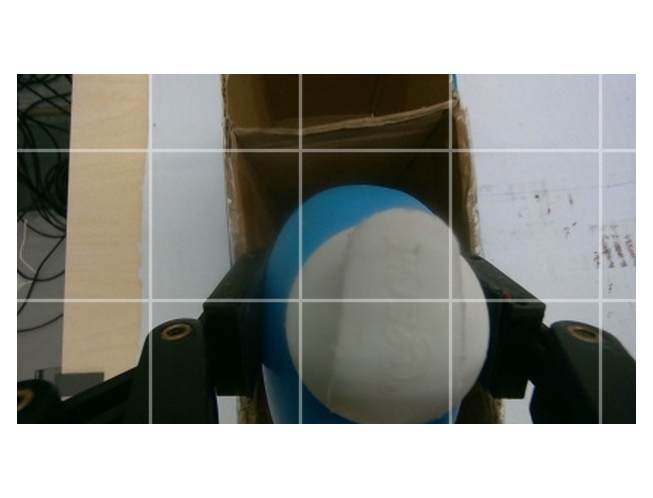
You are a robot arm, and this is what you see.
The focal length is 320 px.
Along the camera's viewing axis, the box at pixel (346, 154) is 0.159 meters out.
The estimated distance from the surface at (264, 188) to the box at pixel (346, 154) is 0.051 meters.
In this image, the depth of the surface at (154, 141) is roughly 0.311 meters.
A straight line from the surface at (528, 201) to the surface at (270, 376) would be 0.305 meters long.
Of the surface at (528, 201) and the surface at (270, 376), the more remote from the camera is the surface at (528, 201).
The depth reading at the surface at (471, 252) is 0.119 meters.
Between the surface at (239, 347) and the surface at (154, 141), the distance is 0.311 meters.
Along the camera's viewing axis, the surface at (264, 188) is 0.179 meters out.
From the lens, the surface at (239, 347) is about 0.071 meters away.
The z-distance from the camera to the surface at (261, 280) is 0.085 meters.
